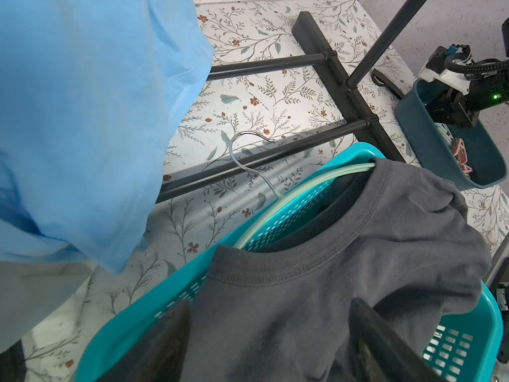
Input: how far sideways is the teal basket located at (466, 366) from the tool tip
Reply in plain English.
Output: Roughly 49 millimeters to the right.
